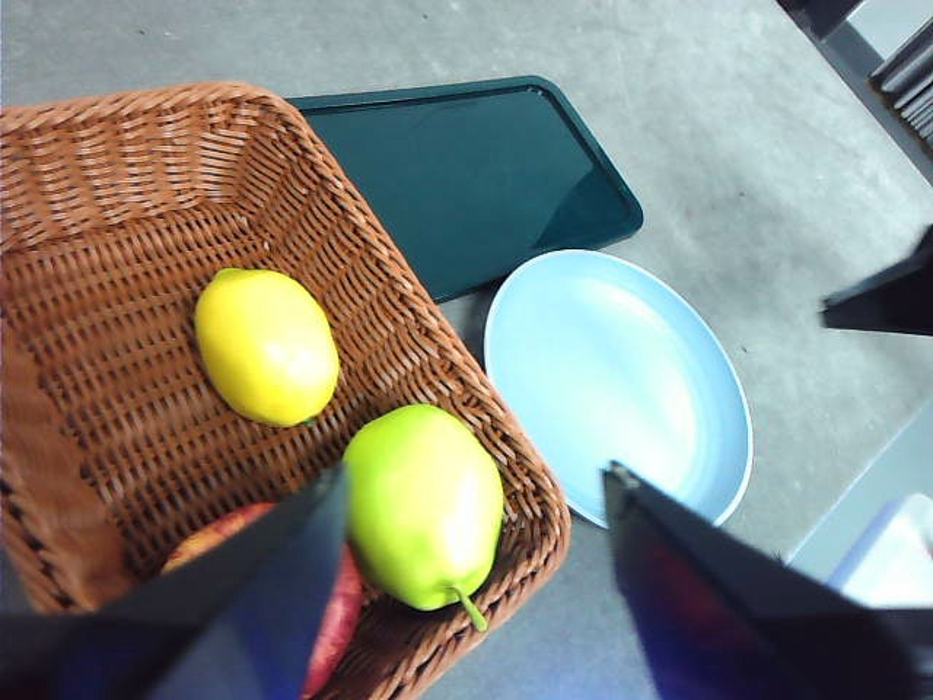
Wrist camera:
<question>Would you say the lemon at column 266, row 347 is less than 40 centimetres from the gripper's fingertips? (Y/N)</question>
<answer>Y.</answer>
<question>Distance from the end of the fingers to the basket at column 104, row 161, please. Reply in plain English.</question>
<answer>From the end effector fingertips to the basket at column 104, row 161 it is 29 centimetres.</answer>
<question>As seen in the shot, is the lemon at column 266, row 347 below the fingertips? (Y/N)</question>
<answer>N.</answer>
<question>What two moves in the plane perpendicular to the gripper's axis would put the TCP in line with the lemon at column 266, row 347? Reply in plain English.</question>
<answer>To center the lemon at column 266, row 347 on the tool axis, the gripper moves 9 centimetres to the left and 3 centimetres down.</answer>
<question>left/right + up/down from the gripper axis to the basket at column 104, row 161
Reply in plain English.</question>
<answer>In the end effector's frame, pointing the fingers straight at the basket at column 104, row 161 calls for a shift of 18 centimetres to the left and 4 centimetres up.</answer>
